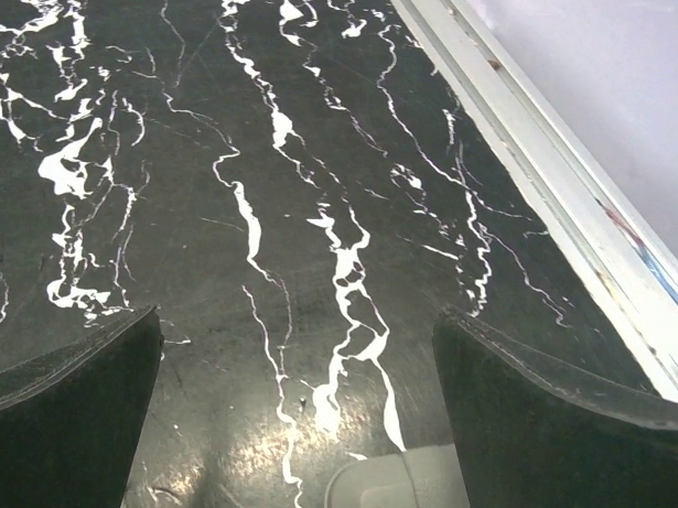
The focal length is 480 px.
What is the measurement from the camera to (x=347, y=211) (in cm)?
25.7

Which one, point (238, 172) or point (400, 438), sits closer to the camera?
point (400, 438)

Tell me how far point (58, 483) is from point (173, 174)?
20.2 centimetres

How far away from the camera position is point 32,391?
77 mm

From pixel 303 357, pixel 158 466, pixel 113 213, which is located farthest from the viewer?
pixel 113 213

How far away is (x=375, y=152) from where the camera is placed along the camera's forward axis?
278mm

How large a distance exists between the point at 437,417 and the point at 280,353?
7.3cm

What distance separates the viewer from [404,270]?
9.50 inches

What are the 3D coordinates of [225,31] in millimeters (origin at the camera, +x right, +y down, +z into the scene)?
(-78, -153, 323)

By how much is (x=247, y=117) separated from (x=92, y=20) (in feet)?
0.487

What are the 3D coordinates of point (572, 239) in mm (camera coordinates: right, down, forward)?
(132, -8, 281)

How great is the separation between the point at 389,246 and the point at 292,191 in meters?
0.061

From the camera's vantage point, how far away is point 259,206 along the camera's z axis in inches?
9.99

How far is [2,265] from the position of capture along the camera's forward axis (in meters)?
0.226

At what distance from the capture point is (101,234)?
0.239 m

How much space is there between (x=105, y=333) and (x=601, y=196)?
29.0 cm

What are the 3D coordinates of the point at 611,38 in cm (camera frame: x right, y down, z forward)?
(15.7, -12.5, 28.7)

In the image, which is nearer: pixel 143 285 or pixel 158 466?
pixel 158 466

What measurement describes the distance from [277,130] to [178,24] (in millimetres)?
122

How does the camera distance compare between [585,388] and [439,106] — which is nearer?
[585,388]

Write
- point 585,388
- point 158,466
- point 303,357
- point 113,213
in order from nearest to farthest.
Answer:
point 585,388 → point 158,466 → point 303,357 → point 113,213

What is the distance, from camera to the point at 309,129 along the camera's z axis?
0.283 metres

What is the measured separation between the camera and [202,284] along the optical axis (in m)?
0.229
